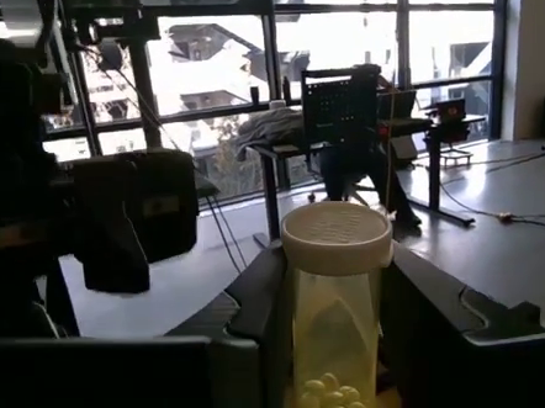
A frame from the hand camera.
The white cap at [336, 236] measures 1 inch across.
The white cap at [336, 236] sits 3 inches from the camera.
